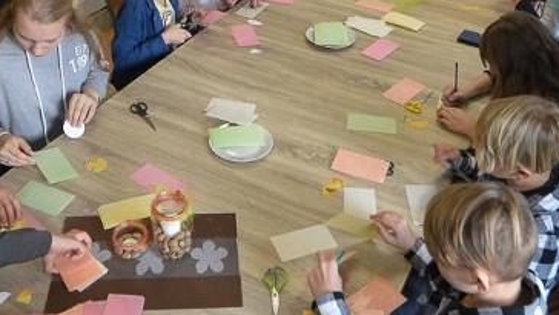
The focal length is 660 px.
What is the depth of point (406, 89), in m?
2.295
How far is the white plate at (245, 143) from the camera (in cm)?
199.7
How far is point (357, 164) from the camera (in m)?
1.955
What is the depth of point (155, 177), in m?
1.929
